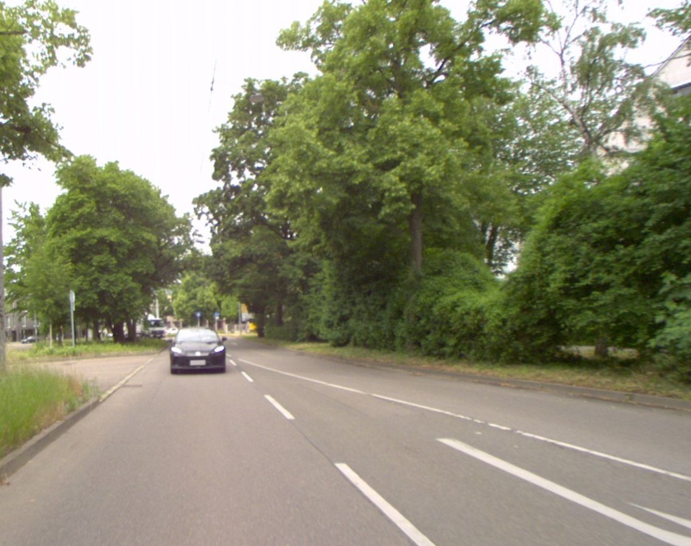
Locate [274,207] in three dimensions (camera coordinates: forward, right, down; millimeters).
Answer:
(15691, -2125, -1827)

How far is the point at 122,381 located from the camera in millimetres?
14957

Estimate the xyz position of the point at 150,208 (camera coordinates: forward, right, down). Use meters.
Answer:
(32.57, -12.07, -4.06)

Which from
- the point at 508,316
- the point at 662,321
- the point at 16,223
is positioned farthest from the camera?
the point at 16,223

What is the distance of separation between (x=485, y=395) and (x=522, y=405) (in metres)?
1.60

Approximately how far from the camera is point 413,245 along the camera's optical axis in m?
19.7

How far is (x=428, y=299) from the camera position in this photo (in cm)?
1784

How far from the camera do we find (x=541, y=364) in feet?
50.1

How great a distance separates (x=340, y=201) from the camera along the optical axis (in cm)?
1620

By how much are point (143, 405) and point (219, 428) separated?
10.2 ft

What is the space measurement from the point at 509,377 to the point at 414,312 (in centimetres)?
506

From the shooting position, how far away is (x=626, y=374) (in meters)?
13.9

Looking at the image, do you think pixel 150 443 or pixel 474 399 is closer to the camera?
pixel 150 443

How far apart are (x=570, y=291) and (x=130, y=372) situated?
13.1m

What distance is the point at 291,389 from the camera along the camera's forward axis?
45.6 ft

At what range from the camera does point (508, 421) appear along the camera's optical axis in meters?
9.88

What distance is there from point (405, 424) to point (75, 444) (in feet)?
17.3

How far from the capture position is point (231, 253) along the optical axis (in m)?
29.7

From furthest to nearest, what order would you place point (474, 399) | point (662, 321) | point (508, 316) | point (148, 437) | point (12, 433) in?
point (508, 316), point (474, 399), point (662, 321), point (148, 437), point (12, 433)

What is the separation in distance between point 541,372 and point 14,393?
12.4 meters

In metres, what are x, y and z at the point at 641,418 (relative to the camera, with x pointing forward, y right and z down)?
(10.40, 4.59, 2.44)

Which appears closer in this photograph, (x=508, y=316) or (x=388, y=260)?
(x=508, y=316)

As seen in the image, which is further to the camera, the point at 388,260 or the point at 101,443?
the point at 388,260
